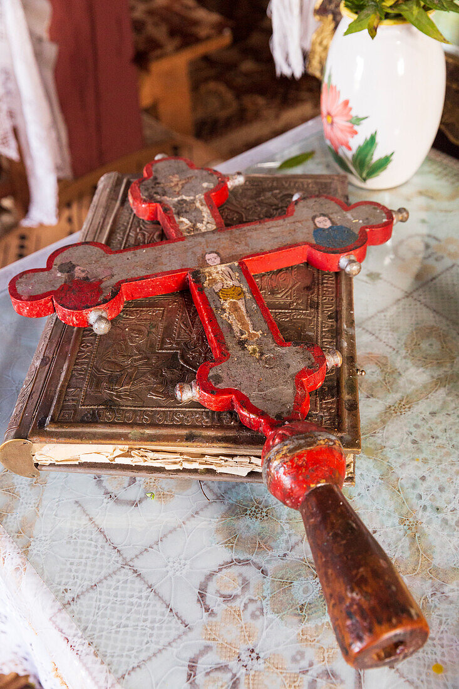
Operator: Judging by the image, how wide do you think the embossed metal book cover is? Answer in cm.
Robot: 19.9 centimeters
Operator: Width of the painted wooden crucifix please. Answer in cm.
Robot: 18.5 centimeters
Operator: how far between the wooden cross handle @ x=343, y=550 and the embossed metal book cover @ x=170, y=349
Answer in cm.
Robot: 19.6 centimeters
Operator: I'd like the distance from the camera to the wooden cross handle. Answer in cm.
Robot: 46.8 centimeters
